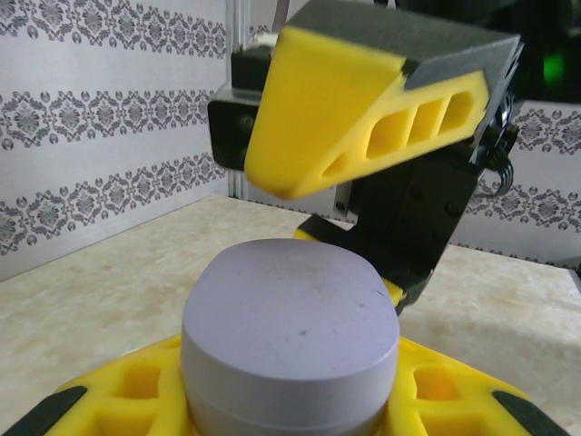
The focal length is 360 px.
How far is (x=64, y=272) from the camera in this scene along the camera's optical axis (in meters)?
0.50

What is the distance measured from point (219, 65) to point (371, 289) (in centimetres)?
81.0

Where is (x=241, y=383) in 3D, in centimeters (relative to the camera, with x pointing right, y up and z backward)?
(-0.6, -2.3, -5.1)

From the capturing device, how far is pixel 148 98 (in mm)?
633

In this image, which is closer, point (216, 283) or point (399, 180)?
point (216, 283)

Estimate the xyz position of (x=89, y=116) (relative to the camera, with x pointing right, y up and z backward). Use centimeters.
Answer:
(-29.8, 15.9, -54.1)

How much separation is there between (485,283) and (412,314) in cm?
15.5

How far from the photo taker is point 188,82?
0.71 metres

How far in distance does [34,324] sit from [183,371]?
1.418ft

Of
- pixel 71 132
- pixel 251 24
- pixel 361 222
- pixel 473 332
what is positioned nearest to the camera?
pixel 361 222

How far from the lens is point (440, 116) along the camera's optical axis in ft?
0.29

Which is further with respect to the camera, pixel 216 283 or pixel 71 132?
pixel 71 132

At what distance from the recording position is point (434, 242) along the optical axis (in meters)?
0.15

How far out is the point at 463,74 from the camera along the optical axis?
0.265ft

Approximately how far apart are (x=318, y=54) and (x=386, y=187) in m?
0.09

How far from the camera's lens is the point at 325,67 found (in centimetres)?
7.7

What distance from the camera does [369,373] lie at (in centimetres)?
5.3

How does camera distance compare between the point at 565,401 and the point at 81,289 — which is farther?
the point at 81,289

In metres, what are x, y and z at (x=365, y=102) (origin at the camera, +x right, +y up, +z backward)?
(0.017, 0.024, -0.073)

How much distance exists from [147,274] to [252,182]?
1.533 feet

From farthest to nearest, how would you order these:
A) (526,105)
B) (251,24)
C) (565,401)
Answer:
(251,24) → (526,105) → (565,401)

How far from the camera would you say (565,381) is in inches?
13.75

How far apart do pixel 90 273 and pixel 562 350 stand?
0.59 meters
